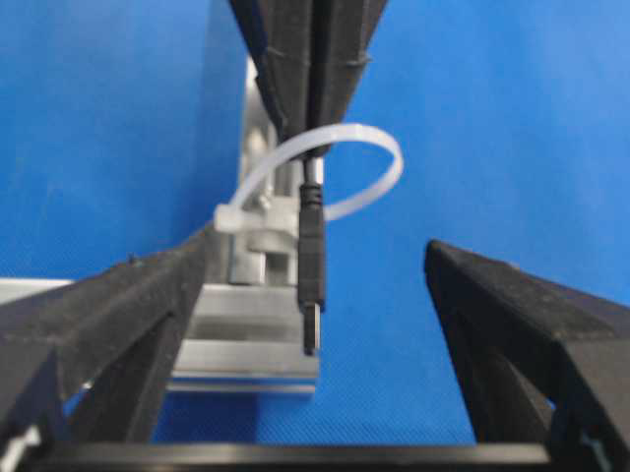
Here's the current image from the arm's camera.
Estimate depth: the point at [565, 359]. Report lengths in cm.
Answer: Approx. 8.4 cm
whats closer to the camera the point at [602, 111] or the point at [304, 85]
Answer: The point at [304, 85]
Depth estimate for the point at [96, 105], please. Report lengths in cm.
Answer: Approx. 26.0 cm
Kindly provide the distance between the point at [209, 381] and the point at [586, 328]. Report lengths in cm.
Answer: Approx. 12.5 cm
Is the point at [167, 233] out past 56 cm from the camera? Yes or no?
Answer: No
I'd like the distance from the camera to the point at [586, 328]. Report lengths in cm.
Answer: Approx. 9.0 cm
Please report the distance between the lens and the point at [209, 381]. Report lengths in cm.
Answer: Approx. 19.0 cm
